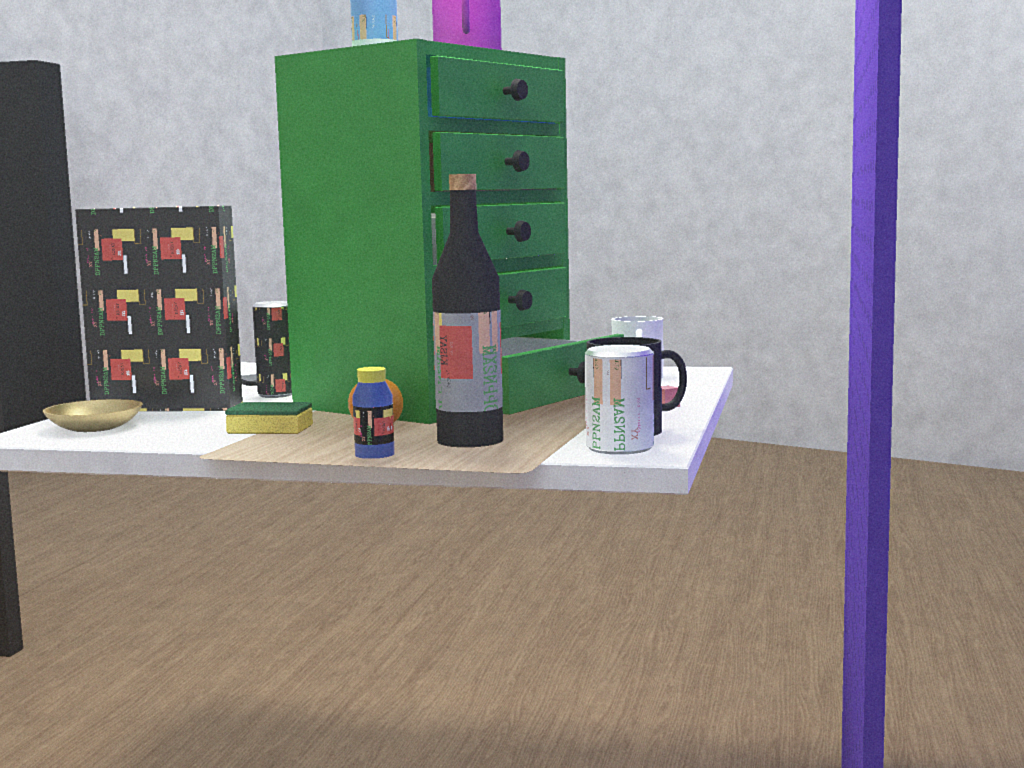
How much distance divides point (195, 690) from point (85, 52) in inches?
120.22

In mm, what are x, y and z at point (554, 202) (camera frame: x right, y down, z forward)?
(59, -253, 1709)

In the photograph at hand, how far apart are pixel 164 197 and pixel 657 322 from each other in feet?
11.668

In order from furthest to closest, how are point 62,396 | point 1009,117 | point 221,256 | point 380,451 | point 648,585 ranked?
point 62,396 > point 1009,117 > point 648,585 > point 221,256 > point 380,451

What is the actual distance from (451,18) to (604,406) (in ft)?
1.926

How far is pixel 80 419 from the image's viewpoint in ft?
4.857

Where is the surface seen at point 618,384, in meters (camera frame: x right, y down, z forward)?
(0.113, 0.001, 1.295)

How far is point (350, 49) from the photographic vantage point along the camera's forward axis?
150.3 centimetres

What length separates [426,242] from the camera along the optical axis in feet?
4.855

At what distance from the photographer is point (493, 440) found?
1376mm

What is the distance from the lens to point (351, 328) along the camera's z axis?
156.7 cm

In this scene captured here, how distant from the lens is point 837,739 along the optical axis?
2.070 m

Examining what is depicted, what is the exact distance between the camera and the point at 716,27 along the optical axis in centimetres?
437.8

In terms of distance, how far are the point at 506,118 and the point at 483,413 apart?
1.402ft

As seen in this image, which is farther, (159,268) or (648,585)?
(648,585)

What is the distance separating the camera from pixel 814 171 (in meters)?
4.232

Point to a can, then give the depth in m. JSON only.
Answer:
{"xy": [619, 399], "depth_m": 1.298}

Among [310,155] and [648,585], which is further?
[648,585]

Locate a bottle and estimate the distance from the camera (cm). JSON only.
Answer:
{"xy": [467, 330], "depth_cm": 134.6}
